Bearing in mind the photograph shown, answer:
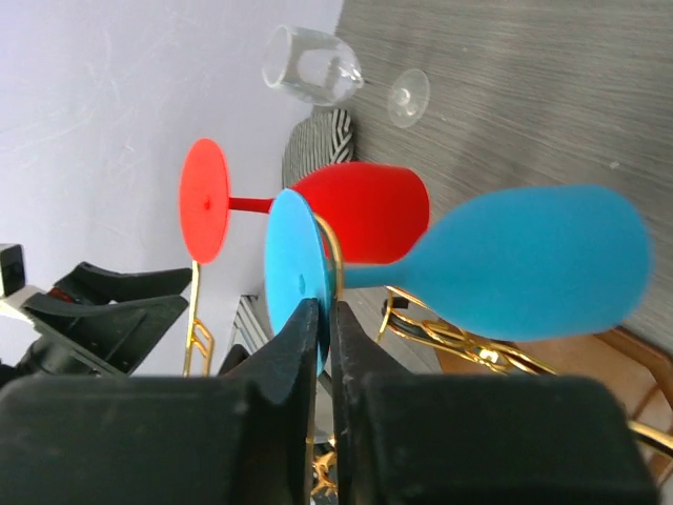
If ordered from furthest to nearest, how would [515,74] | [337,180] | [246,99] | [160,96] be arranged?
[246,99], [160,96], [515,74], [337,180]

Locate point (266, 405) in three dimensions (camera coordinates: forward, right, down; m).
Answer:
(0.043, -0.007, 0.016)

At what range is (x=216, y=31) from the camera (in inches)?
23.80

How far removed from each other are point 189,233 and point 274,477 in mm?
226

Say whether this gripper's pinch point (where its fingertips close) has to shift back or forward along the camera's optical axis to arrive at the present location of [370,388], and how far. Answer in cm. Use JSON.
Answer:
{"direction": "back", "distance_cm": 10.9}

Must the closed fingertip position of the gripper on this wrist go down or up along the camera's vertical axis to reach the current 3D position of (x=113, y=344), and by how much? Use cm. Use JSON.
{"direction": "down", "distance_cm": 5.6}

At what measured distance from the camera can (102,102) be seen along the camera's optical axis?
0.58 m

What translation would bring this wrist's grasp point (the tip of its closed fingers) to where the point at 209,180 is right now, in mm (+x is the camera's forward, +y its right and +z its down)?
(94, -69, -63)

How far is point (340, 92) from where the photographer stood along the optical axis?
0.43 metres

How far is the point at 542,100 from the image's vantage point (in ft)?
1.19

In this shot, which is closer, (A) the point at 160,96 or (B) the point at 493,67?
(B) the point at 493,67

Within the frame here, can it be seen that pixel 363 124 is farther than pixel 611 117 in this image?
Yes

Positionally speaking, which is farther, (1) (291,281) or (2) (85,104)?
(2) (85,104)

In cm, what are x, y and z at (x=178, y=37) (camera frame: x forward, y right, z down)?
(58.6, -21.8, -31.5)

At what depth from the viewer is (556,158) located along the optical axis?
0.35 metres

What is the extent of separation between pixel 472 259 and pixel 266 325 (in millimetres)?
684

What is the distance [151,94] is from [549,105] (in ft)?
1.74

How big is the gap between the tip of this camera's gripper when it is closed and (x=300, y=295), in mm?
13

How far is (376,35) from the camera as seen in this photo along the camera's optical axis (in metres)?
0.55

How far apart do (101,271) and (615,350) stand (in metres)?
0.47

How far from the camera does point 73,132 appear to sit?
1.920ft

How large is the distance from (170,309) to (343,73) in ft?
0.94

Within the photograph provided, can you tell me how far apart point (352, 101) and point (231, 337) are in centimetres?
59.7

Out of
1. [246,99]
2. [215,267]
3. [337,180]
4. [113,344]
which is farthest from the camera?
[215,267]

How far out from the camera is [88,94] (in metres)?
0.57

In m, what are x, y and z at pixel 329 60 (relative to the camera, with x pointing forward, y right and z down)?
(0.405, -0.001, -0.194)

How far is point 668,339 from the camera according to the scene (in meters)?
0.28
